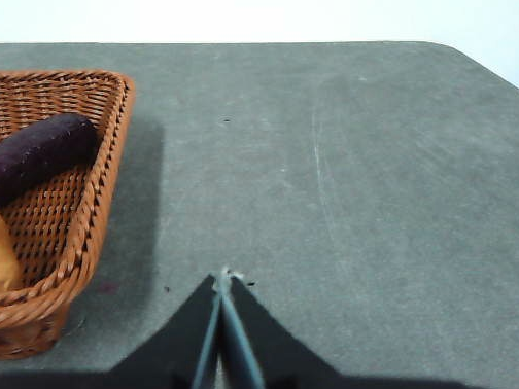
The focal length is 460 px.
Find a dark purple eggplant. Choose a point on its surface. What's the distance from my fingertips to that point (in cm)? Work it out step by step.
Where the fingertips would meet: pixel (226, 284), depth ≈ 13.4 cm
Dark purple eggplant: pixel (59, 142), depth ≈ 35.1 cm
Forward = object depth - fingertip depth = 35.1 - 13.4 = 21.7 cm
Right of the fingertips ≈ -12.6 cm
Down from the fingertips ≈ -6.6 cm
Total distance = sqrt(forward^2 + right^2 + down^2) = sqrt(21.7^2 + (-12.6)^2 + (-6.6)^2) = 25.9 cm
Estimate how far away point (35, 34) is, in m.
0.679
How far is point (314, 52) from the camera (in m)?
0.686
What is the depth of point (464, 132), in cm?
47.5
